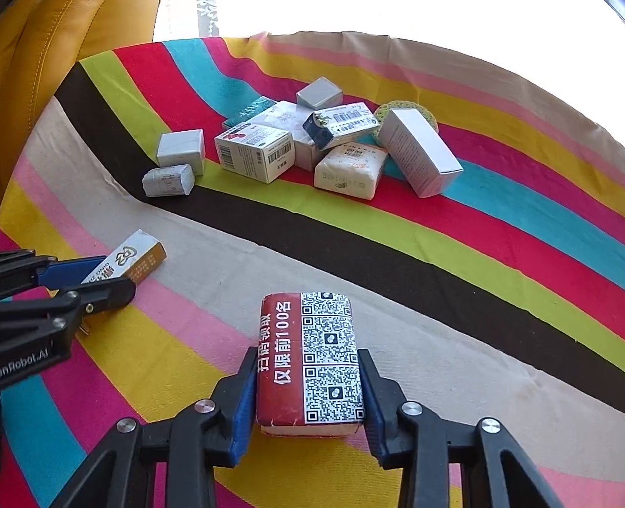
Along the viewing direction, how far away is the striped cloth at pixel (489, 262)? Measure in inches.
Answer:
7.0
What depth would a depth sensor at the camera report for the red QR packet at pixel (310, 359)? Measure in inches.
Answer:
3.7
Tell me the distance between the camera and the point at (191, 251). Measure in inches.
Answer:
7.0
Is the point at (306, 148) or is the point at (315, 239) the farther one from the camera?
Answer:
point at (306, 148)
